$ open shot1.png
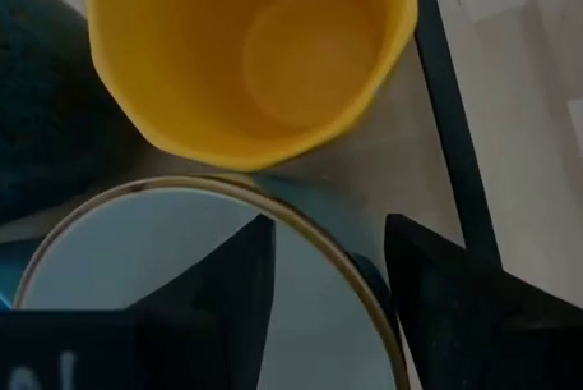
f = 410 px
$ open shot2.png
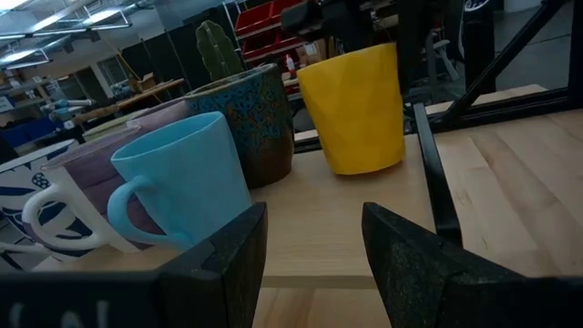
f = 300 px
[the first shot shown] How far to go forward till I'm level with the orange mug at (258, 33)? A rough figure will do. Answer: about 4 inches
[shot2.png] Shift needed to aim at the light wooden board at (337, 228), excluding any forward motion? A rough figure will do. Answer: right by 1 inch, then down by 2 inches
